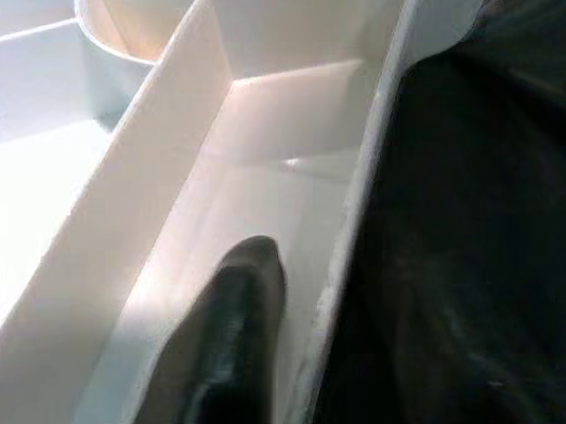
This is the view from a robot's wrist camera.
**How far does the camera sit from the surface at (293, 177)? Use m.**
0.137m

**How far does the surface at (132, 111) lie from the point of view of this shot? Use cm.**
11.3cm

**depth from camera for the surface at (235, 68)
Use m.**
0.163m

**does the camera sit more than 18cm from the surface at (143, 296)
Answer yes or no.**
No

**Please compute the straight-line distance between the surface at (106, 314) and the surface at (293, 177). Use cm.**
6.6cm

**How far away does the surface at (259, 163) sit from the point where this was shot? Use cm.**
14.4cm

